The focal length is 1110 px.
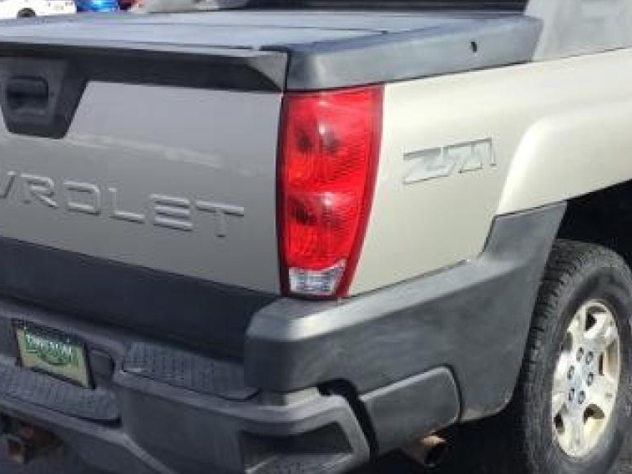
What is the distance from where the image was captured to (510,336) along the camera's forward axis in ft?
9.70

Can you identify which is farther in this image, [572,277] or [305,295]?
[572,277]

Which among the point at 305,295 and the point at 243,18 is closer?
the point at 305,295

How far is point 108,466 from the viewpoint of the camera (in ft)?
9.50

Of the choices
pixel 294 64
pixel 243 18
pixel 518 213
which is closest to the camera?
pixel 294 64

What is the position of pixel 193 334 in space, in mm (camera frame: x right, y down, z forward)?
(-309, 245, 2817)

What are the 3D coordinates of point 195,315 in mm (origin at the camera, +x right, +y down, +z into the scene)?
(-300, 197, 2786)

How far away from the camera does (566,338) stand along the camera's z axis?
132 inches

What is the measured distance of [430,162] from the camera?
2680mm

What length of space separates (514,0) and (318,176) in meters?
1.81

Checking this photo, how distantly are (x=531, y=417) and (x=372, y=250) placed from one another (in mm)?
885

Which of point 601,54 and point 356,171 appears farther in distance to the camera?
point 601,54

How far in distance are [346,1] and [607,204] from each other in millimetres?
1485

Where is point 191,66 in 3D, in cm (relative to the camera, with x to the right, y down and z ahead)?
(-30, -41, 265)

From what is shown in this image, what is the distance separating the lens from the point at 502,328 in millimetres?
2921

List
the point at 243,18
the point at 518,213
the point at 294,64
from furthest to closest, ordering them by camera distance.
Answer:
the point at 243,18 → the point at 518,213 → the point at 294,64

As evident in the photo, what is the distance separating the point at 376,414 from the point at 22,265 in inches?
45.5

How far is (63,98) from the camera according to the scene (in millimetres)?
2935

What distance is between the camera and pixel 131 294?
2914 millimetres

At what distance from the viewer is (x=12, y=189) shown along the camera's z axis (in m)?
3.12

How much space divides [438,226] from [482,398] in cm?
52

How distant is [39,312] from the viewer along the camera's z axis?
317 cm

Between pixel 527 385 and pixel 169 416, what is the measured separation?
1048 mm
